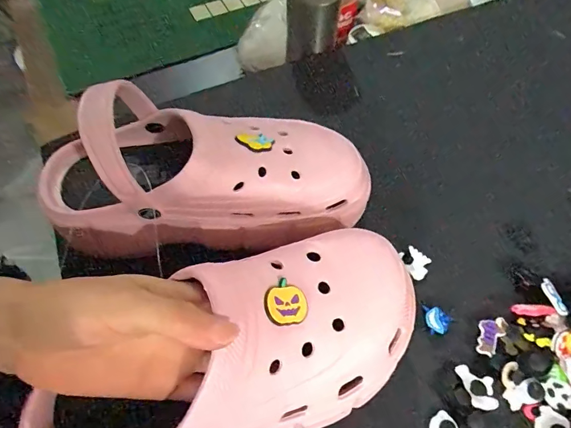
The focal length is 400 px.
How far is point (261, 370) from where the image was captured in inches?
8.71

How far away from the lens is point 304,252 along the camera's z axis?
26.5 cm

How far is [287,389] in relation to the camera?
22.7 centimetres

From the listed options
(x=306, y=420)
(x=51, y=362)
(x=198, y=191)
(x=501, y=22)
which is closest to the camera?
(x=51, y=362)

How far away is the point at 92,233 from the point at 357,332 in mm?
209

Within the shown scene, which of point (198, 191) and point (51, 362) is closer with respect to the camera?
point (51, 362)

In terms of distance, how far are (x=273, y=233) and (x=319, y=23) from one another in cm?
28.6

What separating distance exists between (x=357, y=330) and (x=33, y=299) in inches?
7.16

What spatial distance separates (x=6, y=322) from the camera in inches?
8.25

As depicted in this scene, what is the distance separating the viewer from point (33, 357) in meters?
0.206

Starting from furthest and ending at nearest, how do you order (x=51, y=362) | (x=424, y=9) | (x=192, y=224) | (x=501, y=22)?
(x=424, y=9), (x=501, y=22), (x=192, y=224), (x=51, y=362)

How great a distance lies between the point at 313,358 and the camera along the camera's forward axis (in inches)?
9.22

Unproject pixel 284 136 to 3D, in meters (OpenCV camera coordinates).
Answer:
(-0.001, -0.062, 0.318)

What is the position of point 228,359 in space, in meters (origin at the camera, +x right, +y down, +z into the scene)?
(-0.031, 0.078, 0.213)

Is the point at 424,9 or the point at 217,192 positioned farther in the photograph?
the point at 424,9

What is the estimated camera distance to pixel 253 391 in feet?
0.725

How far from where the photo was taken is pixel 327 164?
31.4 cm

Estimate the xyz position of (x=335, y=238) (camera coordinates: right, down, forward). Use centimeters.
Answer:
(3.5, 1.7, 27.7)

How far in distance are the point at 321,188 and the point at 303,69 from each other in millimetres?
230

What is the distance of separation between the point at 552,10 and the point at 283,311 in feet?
1.792

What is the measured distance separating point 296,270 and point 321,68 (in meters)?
0.320

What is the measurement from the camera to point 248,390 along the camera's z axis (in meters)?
0.220

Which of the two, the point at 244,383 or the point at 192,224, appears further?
the point at 192,224
